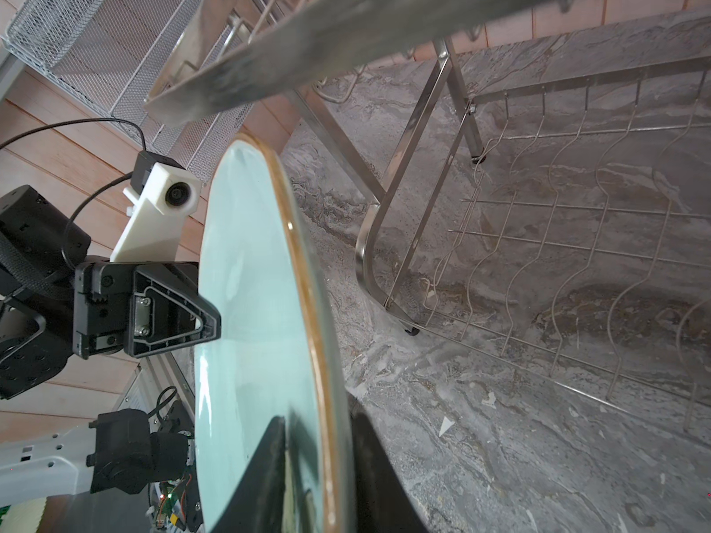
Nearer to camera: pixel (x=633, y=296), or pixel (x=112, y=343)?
Pixel (x=112, y=343).
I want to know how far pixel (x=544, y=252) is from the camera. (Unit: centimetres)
33.2 centimeters.
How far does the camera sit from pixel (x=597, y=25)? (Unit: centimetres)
42.5 centimeters.
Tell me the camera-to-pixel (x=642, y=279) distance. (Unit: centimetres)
28.8 centimeters.
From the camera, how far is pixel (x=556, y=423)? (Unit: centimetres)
27.6 centimeters.
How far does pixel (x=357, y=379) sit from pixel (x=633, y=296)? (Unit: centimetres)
27.1 centimeters.
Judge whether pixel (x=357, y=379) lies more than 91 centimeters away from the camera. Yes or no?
No.
